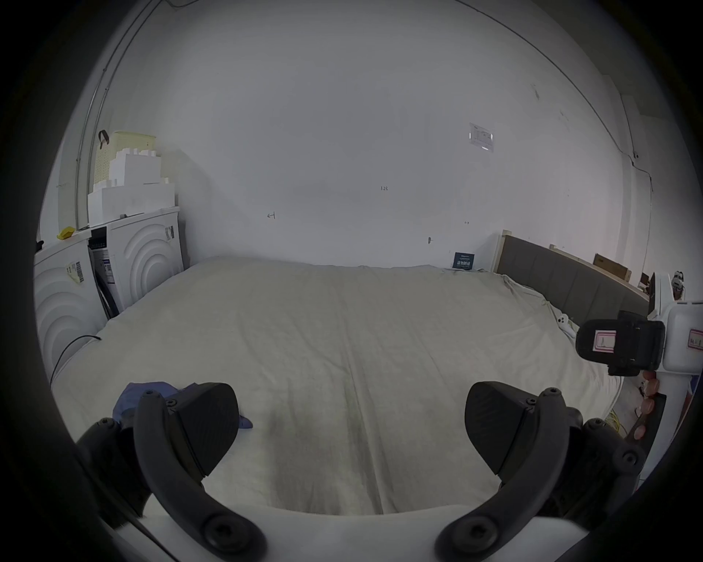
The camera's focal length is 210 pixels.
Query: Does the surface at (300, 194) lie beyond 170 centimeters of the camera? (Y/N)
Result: N
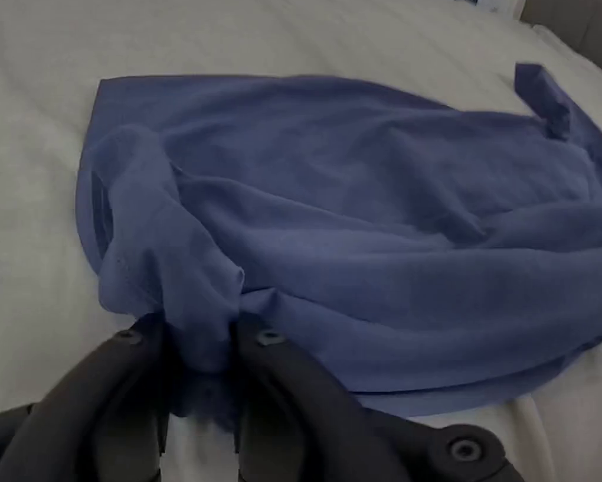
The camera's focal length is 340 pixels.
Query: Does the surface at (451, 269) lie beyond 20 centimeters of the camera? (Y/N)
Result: N
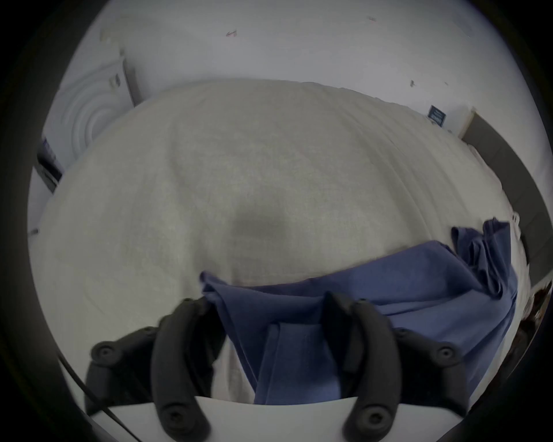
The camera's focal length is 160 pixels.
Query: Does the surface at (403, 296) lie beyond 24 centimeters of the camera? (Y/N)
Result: N
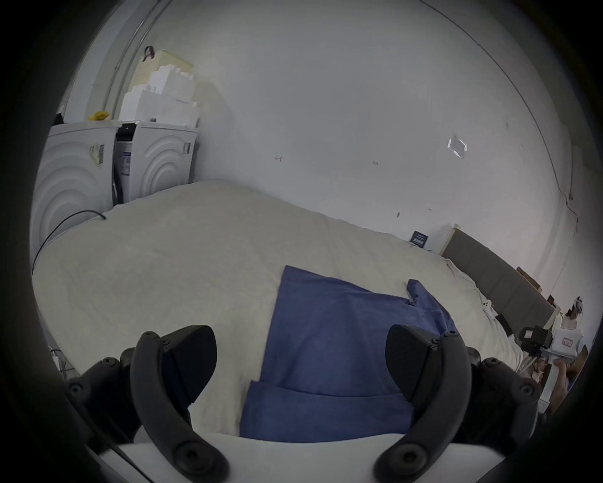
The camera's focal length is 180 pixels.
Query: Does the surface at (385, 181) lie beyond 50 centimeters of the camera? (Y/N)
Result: Y
